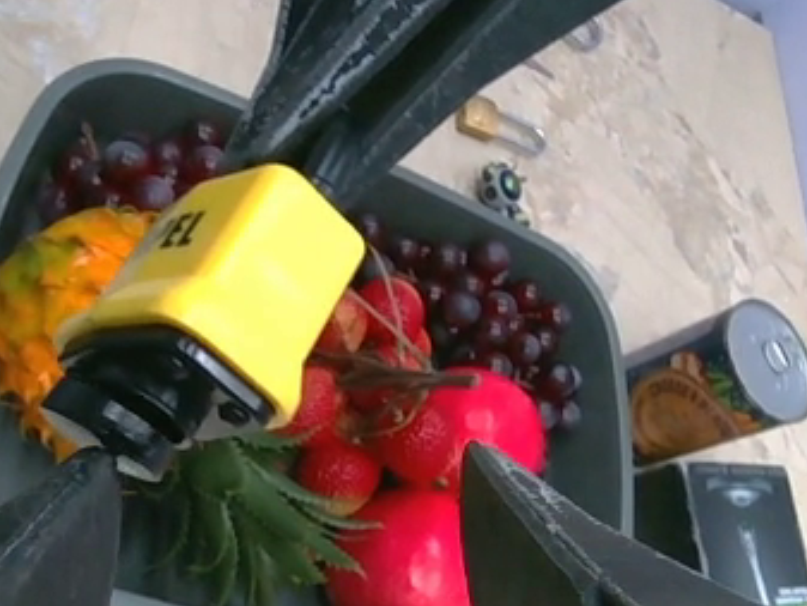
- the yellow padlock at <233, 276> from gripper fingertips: 1.3 in
